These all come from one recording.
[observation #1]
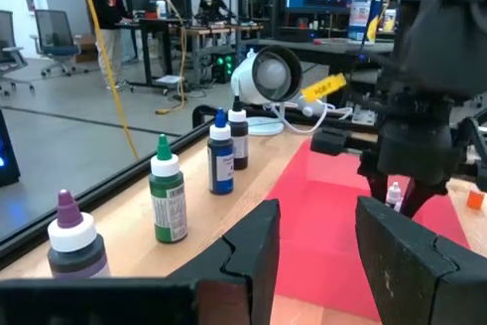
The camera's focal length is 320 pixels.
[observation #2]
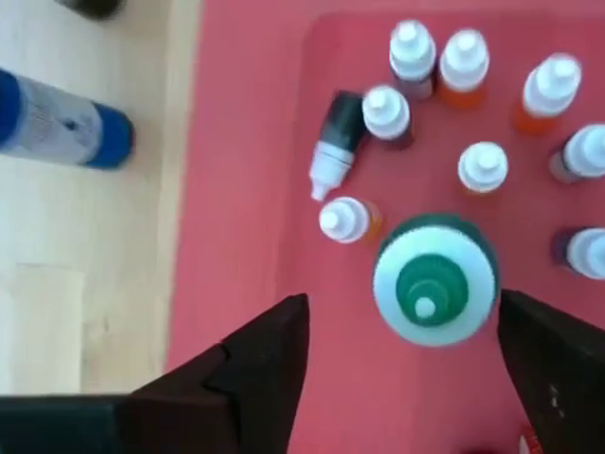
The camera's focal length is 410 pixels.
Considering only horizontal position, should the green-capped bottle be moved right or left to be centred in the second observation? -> left
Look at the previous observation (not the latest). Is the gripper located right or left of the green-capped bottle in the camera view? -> right
